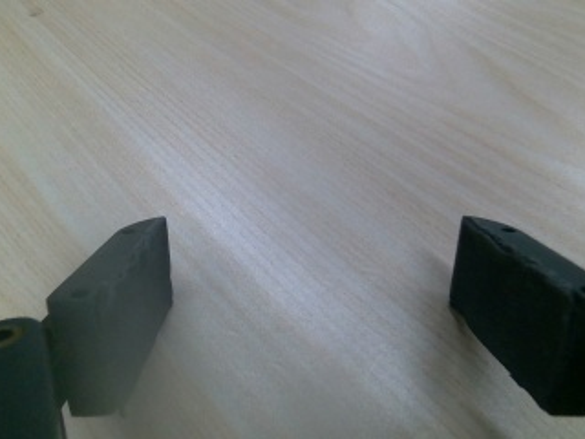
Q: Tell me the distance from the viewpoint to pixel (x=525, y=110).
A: roughly 142 mm
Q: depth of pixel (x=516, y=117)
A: roughly 140 mm
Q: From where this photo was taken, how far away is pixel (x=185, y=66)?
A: roughly 147 mm
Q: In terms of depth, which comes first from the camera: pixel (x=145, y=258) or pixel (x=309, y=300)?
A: pixel (x=145, y=258)
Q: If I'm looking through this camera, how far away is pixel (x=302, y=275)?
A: roughly 108 mm
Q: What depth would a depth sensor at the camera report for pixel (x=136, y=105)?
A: roughly 137 mm
